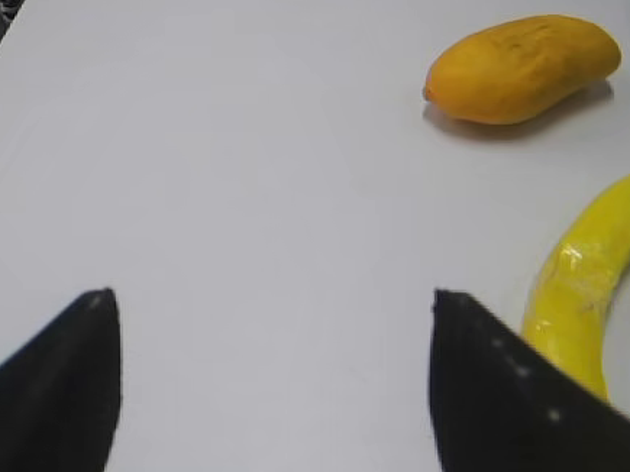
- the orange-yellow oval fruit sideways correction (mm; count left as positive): -139
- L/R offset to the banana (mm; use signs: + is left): -141
